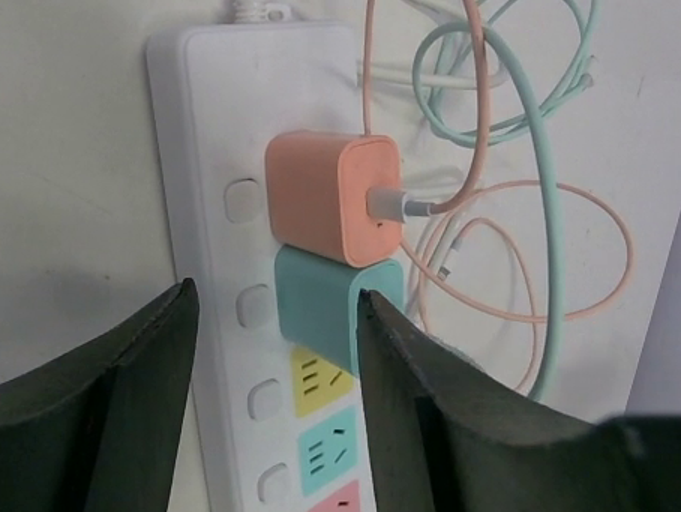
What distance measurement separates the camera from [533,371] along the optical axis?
510 mm

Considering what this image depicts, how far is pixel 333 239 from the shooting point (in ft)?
0.634

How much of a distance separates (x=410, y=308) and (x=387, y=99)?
125 mm

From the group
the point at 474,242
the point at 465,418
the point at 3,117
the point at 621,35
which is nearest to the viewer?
the point at 465,418

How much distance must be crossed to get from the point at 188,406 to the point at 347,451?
81 mm

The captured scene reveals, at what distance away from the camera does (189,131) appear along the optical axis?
0.629ft

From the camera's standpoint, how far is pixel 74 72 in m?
0.189

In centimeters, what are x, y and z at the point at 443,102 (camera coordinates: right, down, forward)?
(6.0, -9.0, 34.4)

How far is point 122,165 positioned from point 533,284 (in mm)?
359

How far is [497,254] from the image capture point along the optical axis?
42.5 centimetres

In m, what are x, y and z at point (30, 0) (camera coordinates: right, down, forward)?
(-0.098, -0.080, 0.174)

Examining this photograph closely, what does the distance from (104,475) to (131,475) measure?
1.3 cm

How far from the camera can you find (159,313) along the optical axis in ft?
0.386

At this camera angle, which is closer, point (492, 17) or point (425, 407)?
point (425, 407)

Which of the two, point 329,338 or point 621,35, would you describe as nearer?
point 329,338

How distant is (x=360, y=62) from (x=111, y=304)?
163 mm

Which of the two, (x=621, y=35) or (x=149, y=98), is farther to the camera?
(x=621, y=35)

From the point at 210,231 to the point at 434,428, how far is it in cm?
14.8

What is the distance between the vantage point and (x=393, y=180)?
7.84 inches

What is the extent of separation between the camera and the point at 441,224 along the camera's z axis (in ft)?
1.196

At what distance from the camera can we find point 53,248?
19.6 centimetres

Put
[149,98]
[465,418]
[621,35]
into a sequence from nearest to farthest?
[465,418] < [149,98] < [621,35]

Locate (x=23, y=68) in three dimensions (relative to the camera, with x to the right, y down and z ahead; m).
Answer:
(-0.101, -0.060, 0.177)
